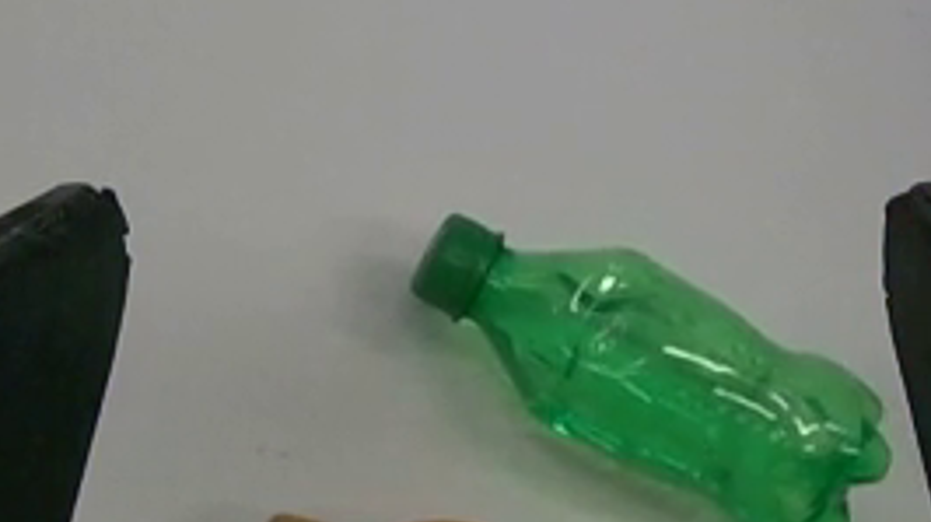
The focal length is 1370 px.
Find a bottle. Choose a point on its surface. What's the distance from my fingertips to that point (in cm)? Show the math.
Where the fingertips would meet: pixel (505, 208), depth ≈ 14.9 cm
Bottle: pixel (624, 355), depth ≈ 42.6 cm
Forward = object depth - fingertip depth = 42.6 - 14.9 = 27.7 cm
Right of the fingertips ≈ 2.6 cm
Down from the fingertips ≈ 7.6 cm
Distance = sqrt(forward^2 + right^2 + down^2) = sqrt(27.7^2 + 2.6^2 + 7.6^2) = 28.8 cm
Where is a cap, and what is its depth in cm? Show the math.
Position in the image: (460, 257)
Edges: (432, 307), (479, 225)
Size in the image = sqrt((479 - 432)^2 + (307 - 225)^2) = 95 px
True size ≈ 2.9 cm
Depth = focal length * true size / size in the image = 1370 * 2.9 / 95 = 41.8 cm
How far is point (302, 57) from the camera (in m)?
0.49
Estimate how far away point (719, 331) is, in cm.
43.8
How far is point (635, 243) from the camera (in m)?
0.50
